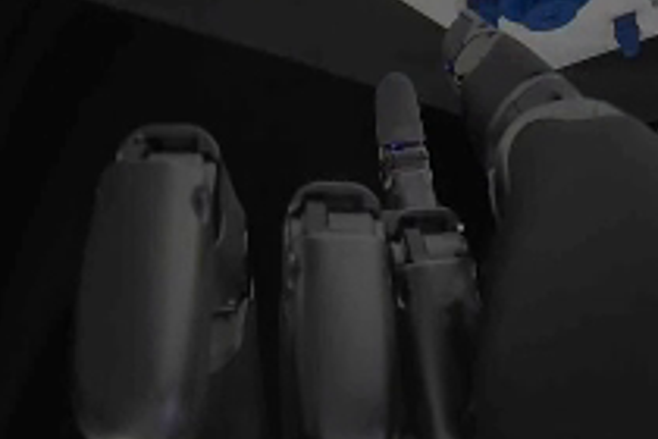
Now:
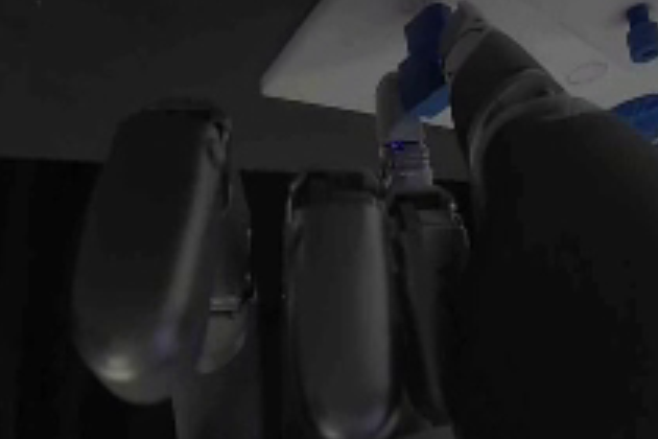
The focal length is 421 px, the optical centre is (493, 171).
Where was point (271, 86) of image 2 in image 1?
out of view
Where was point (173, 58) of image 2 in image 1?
out of view
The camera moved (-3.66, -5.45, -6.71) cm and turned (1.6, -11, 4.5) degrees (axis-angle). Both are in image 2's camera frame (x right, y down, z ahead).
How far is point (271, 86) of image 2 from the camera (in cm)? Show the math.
Match in image 1: out of view, so can't triangulate
Estimated depth ≈ 16.6 cm
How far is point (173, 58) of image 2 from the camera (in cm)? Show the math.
Match in image 1: out of view, so can't triangulate
Estimated depth ≈ 13.5 cm
